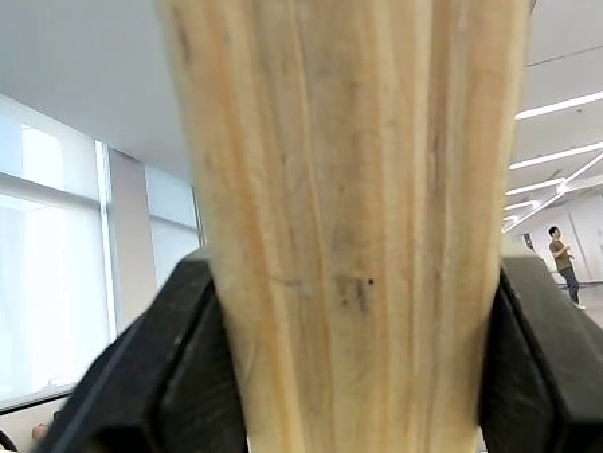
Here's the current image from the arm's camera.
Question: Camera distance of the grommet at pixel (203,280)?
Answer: No grommet in view, so I can't say.

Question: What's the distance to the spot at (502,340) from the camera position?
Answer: It's roughly 6.2 centimeters from the lens.

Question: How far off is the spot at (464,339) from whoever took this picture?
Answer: Approximately 6.6 centimeters.

